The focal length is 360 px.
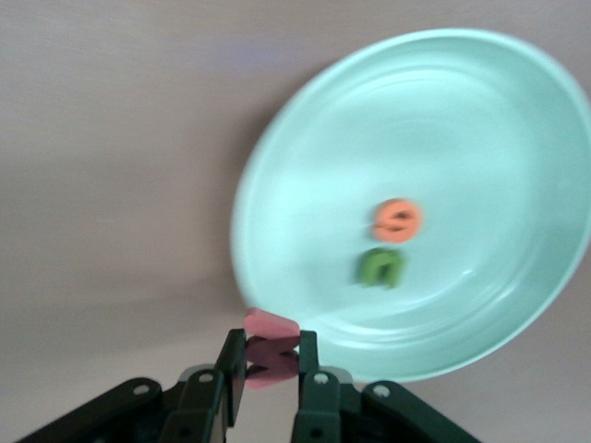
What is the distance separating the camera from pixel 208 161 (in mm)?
187

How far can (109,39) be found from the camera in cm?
16.2

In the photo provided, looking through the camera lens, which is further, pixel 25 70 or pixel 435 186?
pixel 435 186

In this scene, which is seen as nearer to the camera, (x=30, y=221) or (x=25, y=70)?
(x=25, y=70)

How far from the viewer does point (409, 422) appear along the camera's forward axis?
0.314 ft

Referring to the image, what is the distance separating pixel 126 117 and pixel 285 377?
145 millimetres

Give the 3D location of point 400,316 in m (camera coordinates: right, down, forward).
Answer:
(0.067, 0.061, 0.232)

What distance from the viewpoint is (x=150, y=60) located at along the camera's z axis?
0.548 feet

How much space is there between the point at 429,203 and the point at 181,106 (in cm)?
14.5

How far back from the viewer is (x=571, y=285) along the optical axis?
0.811ft

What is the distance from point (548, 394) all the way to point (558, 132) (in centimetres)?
21.9

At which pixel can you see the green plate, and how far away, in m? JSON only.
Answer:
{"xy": [480, 121], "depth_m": 0.191}

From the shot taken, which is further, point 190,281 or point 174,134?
point 190,281

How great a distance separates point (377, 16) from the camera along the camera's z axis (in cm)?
17.2

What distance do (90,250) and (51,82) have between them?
0.086m

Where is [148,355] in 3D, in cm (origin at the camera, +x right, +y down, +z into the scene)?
(-9.4, 8.4, 22.4)

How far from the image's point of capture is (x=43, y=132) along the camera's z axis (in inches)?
6.76

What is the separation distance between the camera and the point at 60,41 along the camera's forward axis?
0.160 metres
